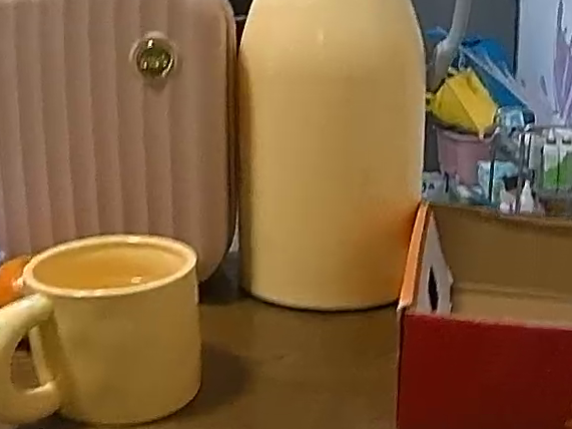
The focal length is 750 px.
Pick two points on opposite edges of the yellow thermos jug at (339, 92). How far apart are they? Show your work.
Real size: about 13.7 cm
Edge pixels: (241, 80), (425, 104)
Size in the image = sqrt((425 - 241)^2 + (104 - 80)^2) = 186 px
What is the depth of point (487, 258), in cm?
57.0
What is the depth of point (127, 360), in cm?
38.5
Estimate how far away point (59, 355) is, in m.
0.382
